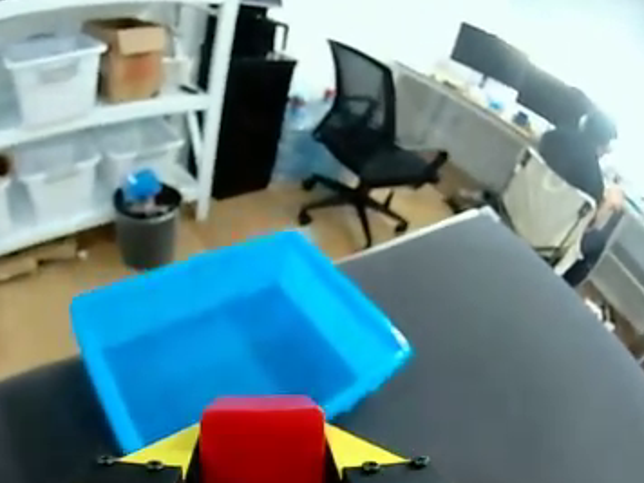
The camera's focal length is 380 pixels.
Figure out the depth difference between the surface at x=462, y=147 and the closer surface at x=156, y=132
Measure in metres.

1.56

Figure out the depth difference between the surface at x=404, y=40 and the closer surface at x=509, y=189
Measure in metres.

0.77

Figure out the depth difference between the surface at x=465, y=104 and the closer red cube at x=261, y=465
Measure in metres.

2.13

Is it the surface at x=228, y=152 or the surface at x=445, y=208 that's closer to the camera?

surface at x=228, y=152

